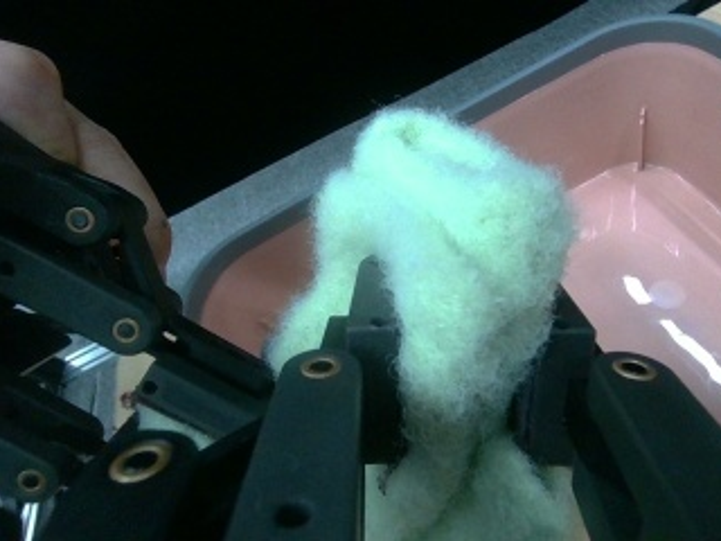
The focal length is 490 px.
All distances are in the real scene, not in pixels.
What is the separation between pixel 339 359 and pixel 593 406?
3.6cm

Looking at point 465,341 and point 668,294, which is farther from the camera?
point 668,294

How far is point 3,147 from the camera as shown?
0.095 meters

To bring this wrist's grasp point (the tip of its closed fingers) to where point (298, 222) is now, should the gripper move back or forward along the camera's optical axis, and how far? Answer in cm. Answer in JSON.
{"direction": "forward", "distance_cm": 13.7}

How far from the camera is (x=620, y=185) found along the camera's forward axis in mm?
268

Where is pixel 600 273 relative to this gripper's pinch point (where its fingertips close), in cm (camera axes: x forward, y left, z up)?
(13.5, -10.7, 0.5)

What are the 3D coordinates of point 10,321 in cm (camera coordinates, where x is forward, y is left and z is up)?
(13.2, 8.9, -1.3)

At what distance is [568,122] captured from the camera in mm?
245

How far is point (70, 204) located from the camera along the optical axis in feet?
0.305

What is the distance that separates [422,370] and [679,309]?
204 millimetres

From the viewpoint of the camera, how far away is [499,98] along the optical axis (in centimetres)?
22.9

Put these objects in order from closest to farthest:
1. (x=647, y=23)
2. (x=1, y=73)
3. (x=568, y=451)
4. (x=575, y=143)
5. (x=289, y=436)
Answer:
(x=289, y=436) → (x=568, y=451) → (x=1, y=73) → (x=647, y=23) → (x=575, y=143)

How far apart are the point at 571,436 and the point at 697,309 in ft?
0.620

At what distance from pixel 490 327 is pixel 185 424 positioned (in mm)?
72

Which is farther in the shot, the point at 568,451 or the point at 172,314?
the point at 172,314

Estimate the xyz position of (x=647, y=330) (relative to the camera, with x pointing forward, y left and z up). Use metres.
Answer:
(0.221, -0.136, -0.028)

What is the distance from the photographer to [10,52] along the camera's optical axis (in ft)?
0.358

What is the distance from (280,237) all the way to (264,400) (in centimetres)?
14.4

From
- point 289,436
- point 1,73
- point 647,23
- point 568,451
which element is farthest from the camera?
point 647,23

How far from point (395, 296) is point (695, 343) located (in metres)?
0.197

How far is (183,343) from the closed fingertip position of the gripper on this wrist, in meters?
0.058

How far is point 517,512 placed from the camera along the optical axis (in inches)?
2.99

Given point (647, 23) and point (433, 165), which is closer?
point (433, 165)

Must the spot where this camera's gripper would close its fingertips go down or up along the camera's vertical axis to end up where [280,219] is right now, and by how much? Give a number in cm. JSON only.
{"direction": "up", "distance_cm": 3.1}

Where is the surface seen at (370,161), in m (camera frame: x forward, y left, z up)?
(0.085, -0.002, 0.019)

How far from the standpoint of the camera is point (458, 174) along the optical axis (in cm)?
7.6

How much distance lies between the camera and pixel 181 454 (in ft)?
0.187
